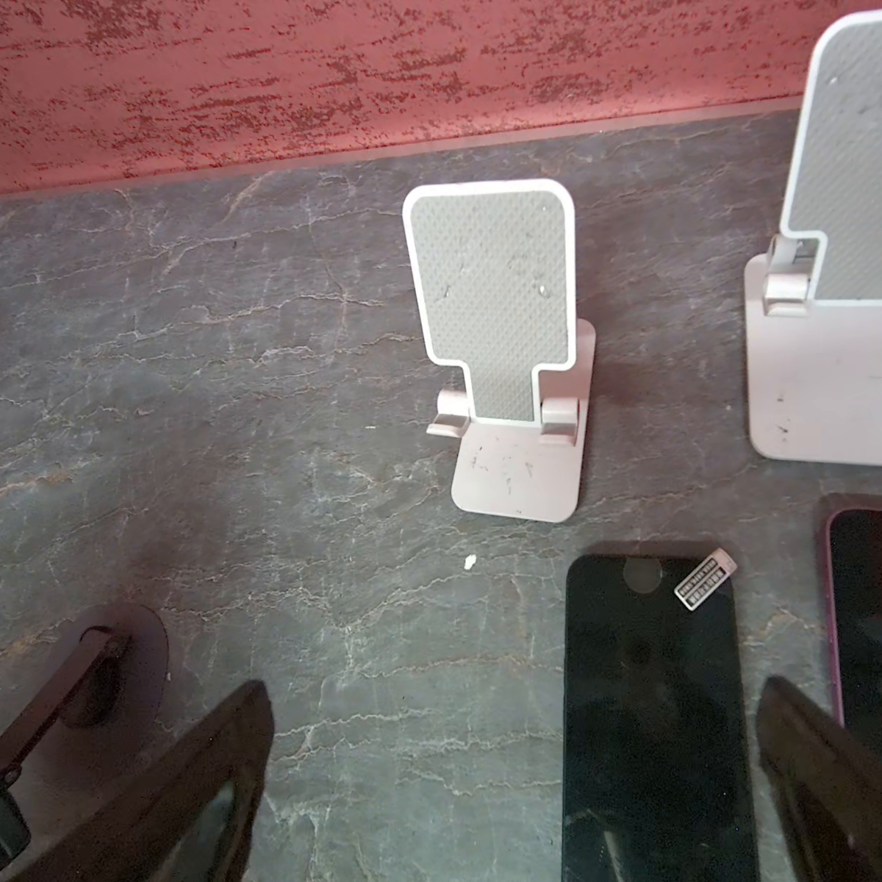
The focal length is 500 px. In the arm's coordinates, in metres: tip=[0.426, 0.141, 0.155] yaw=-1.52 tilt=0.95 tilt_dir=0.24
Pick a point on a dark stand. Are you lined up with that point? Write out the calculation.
Dark stand: at (61, 688)
Going straight down, the gripper lands at: (580, 696)
Error right in the picture: about -0.254 m
Error up in the picture: about 0.005 m
Picture right, in the arm's axes = (cos(yaw), sin(yaw)) = (cos(-1.52), sin(-1.52)) = (0.051, -0.999)
Picture up, in the arm's axes = (-sin(yaw), cos(yaw)) = (0.999, 0.051)
Move = error right * picture right + error up * picture up = -0.254 * (0.051, -0.999) + 0.005 * (0.999, 0.051) = (-0.008, 0.254) m
Target = tip + move = (0.426, 0.141) + (-0.008, 0.254) = (0.418, 0.395) m
Length of the move = sqrt((-0.008)^2 + 0.254^2) = 0.254 m
Lined up (within 0.02 m)? 0.254 >= 0.02, so no
